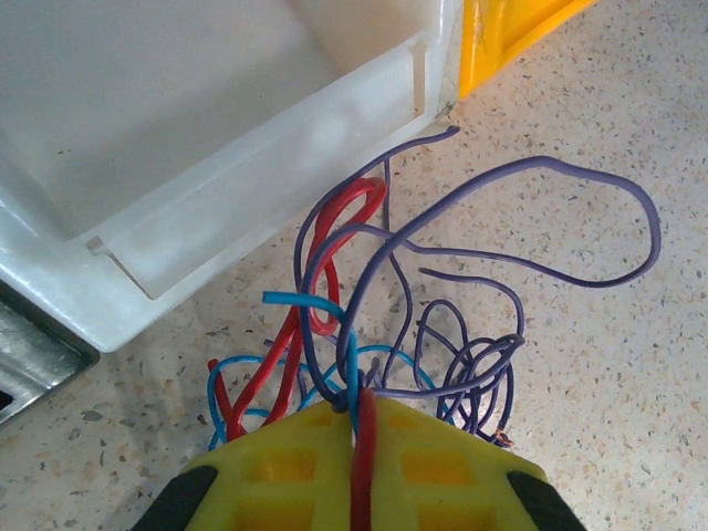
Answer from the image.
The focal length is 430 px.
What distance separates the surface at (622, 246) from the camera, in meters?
0.191 meters
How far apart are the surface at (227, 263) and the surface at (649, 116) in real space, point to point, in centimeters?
21.4 centimeters
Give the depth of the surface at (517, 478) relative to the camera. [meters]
0.061 meters
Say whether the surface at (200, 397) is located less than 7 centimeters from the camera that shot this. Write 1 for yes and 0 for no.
0
